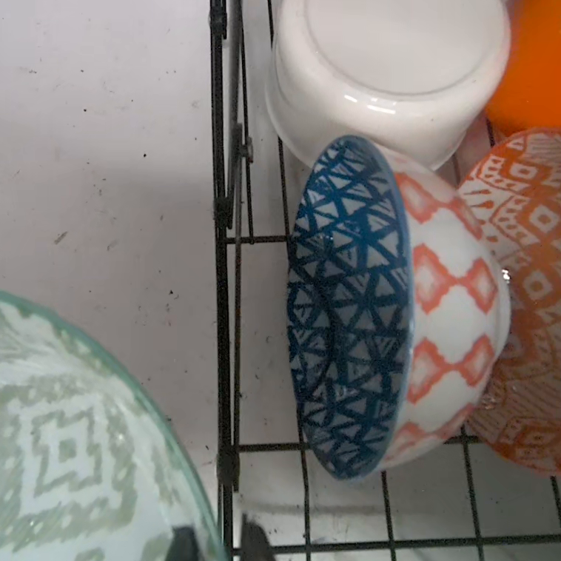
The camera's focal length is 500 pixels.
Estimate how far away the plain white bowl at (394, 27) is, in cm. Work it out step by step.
Actual size ≈ 9.8 cm
Edge pixels: (274, 43), (508, 50)
Apparent size = sqrt((508 - 274)^2 + (50 - 43)^2) = 234 px
Distance = focal length * actual size / apparent size = 500 * 9.8 / 234 = 20.9 cm
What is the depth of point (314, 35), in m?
0.214
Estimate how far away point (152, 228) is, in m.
0.270
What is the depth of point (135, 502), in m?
0.126
